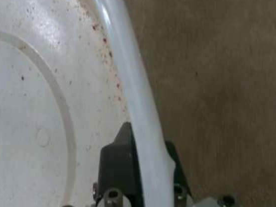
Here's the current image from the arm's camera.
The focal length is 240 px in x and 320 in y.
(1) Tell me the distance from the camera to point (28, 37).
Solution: Approximately 16.1 cm.
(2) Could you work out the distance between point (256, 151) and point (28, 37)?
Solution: Approximately 66.2 cm.
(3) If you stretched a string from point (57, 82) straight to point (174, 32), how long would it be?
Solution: Approximately 55.8 cm.
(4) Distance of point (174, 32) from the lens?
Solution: Approximately 68.4 cm.
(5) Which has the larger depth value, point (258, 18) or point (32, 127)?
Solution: Point (258, 18).
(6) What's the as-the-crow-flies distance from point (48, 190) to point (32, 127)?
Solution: Approximately 3.7 cm.
